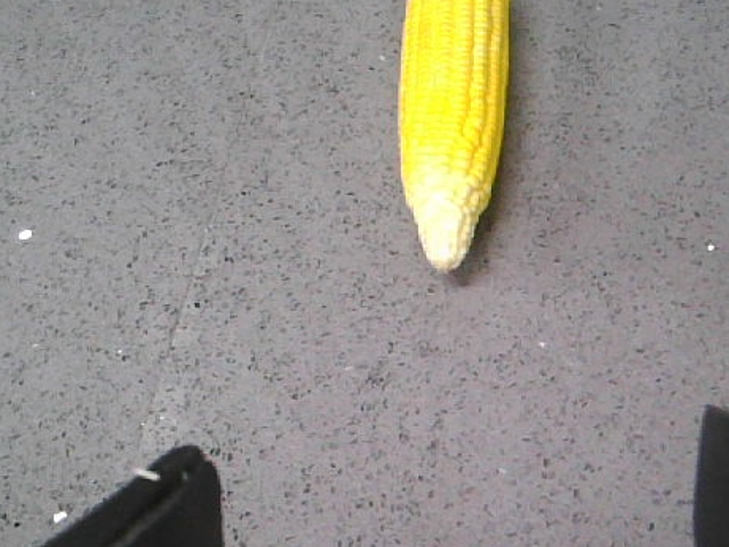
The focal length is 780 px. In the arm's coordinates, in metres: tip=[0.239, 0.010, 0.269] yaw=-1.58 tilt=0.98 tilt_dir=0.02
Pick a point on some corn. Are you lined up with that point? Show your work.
Corn: pixel (455, 59)
Spot straight below the gripper: below the image
Gap right in the image ≈ -0.005 m
Gap up in the image ≈ 0.234 m
Image right, in the arm's axes = (cos(yaw), sin(yaw)) = (cos(-1.58), sin(-1.58)) = (-0.009, -1.000)
Image up, in the arm's axes = (-sin(yaw), cos(yaw)) = (1.000, -0.009)
Move = gap right × image right + gap up × image up = -0.005 × (-0.009, -1.000) + 0.234 × (1.000, -0.009) = (0.234, 0.003) m
Goal = tip + move = (0.239, 0.010) + (0.234, 0.003) = (0.473, 0.013) m
Distance to move = √(0.234² + 0.003²) = 0.234 m
Lined up (within 0.02 m)? 0.234 ≥ 0.02, so no
